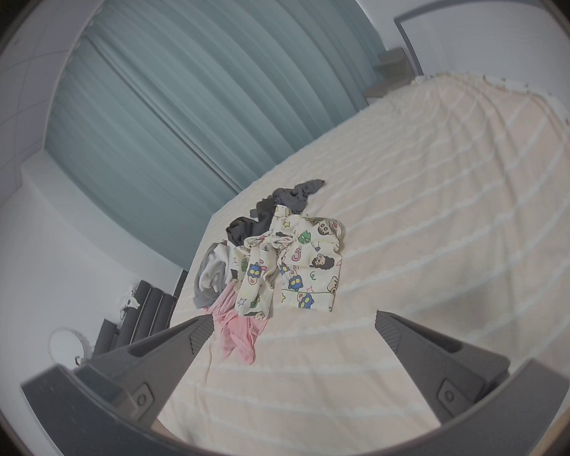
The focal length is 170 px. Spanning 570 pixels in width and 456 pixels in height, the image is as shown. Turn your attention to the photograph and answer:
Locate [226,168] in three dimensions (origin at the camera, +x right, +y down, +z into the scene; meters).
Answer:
(-0.515, -0.522, 1.417)

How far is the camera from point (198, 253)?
1.096 meters

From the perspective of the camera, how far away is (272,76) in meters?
0.981

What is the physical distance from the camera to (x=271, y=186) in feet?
3.154

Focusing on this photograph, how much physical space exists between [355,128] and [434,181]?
0.627m

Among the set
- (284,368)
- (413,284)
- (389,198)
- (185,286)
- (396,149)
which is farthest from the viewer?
(185,286)

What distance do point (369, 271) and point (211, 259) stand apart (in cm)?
47.7

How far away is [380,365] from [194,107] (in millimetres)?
1675

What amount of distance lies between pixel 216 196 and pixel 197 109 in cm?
79.4

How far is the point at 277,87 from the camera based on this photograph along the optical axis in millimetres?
1036

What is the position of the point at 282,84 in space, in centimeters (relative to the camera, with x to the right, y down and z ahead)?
(-2.7, -104.2, 102.2)

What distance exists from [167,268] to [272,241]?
2.349 m

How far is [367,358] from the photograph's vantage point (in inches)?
8.67

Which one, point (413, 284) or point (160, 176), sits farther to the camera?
point (160, 176)

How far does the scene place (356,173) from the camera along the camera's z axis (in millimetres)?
547

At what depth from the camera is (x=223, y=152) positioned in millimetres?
1327

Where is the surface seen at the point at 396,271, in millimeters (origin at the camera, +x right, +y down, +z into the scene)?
(210, 81, 278)

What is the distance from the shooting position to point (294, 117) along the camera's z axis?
3.870 feet

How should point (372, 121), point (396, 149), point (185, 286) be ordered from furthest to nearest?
point (185, 286) → point (372, 121) → point (396, 149)

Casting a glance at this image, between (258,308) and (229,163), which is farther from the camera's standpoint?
(229,163)

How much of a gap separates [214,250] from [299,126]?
3.789 ft

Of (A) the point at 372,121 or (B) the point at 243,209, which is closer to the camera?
(A) the point at 372,121

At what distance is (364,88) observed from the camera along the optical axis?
1092mm
